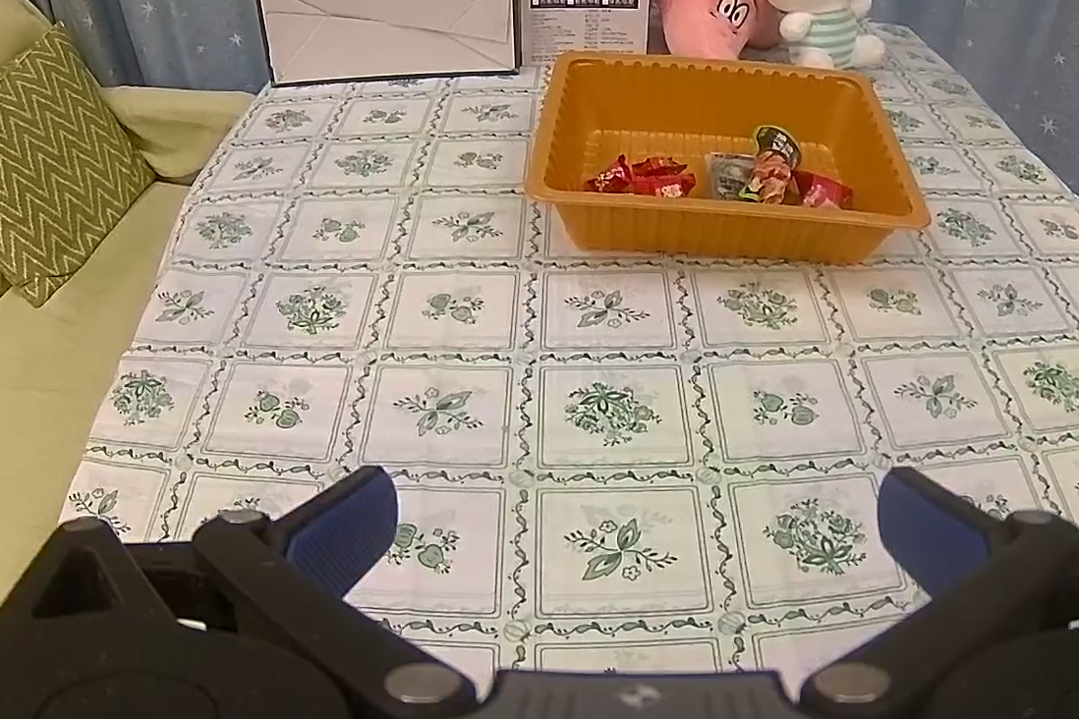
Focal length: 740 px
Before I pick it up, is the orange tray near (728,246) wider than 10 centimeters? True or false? true
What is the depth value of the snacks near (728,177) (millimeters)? approximately 548 millimeters
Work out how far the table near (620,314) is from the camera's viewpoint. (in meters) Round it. approximately 0.47 meters
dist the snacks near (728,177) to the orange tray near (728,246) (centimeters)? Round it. approximately 7 centimeters
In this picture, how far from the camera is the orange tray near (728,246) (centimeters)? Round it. approximately 50 centimeters
